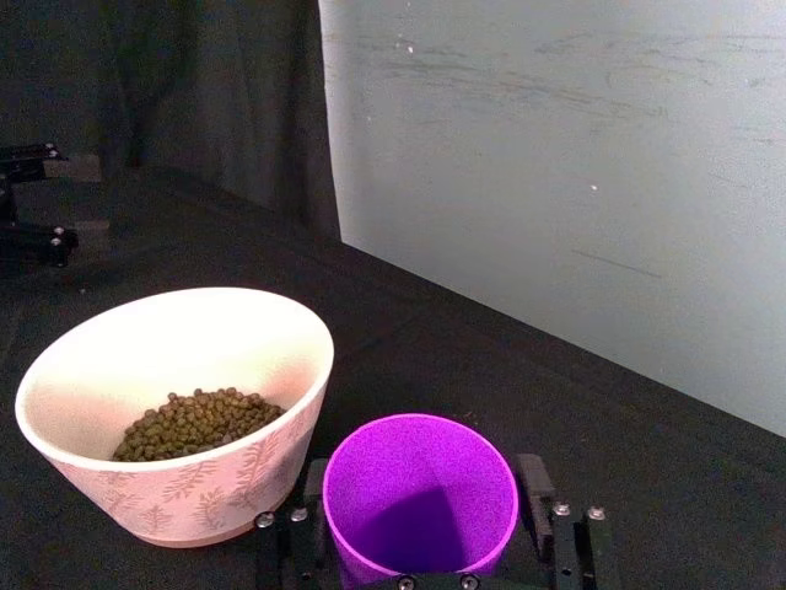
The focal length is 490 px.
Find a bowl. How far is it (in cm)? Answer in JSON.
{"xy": [252, 341], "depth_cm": 28.4}
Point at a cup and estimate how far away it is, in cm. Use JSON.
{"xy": [421, 494], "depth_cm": 16.6}
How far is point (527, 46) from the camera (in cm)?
62.0
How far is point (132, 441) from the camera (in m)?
0.252
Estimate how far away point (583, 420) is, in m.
0.312
